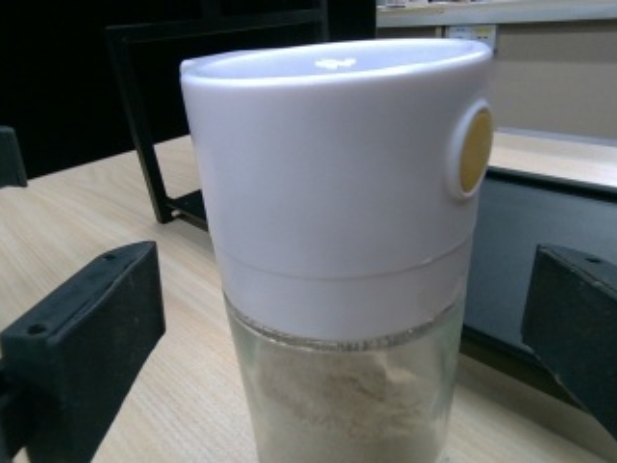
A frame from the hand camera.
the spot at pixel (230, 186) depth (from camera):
8 centimetres
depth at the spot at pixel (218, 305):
24 centimetres
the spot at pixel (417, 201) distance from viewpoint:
7 centimetres
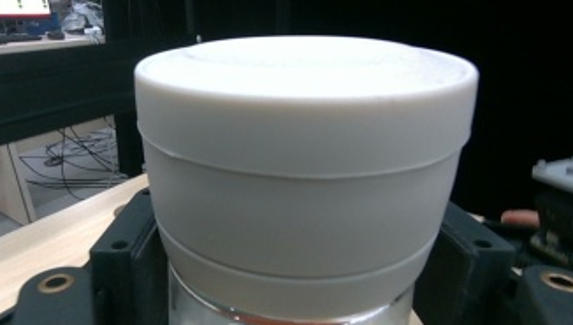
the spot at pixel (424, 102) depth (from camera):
5 centimetres
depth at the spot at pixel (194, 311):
7 centimetres
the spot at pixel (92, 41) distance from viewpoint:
157 centimetres
